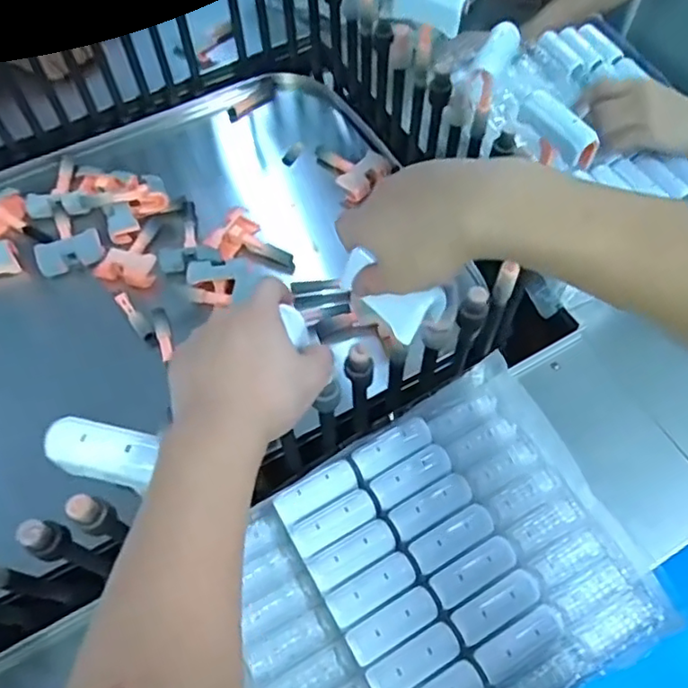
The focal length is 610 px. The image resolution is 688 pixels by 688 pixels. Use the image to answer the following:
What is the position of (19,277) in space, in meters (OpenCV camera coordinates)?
(-0.426, -0.087, 0.817)

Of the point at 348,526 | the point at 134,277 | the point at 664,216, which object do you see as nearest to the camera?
the point at 664,216

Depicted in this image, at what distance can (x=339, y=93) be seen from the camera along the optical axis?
0.920 m

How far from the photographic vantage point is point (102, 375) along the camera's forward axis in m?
0.838

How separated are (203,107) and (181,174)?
0.370 ft

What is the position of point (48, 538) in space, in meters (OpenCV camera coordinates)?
(-0.205, 0.135, 0.425)

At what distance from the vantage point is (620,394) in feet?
2.180

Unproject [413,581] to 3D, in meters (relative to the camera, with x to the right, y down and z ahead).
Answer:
(0.058, 0.198, 0.501)

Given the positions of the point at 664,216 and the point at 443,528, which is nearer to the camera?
the point at 664,216

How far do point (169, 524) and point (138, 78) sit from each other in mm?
772

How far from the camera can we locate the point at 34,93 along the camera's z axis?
2.750ft

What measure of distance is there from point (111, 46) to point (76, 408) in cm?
48.4

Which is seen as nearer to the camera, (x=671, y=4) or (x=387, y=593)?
(x=387, y=593)

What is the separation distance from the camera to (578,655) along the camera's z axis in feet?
1.587

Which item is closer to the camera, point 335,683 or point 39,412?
point 335,683

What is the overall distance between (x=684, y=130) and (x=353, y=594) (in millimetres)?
588

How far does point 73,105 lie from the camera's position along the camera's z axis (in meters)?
0.867

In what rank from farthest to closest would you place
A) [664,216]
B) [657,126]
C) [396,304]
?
[657,126], [396,304], [664,216]

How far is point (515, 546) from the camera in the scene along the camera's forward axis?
52.1cm

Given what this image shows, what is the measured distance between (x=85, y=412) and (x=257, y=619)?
16.94 inches

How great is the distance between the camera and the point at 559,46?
2.701ft

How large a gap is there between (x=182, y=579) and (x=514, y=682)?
32.1 cm

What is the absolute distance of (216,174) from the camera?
3.429ft
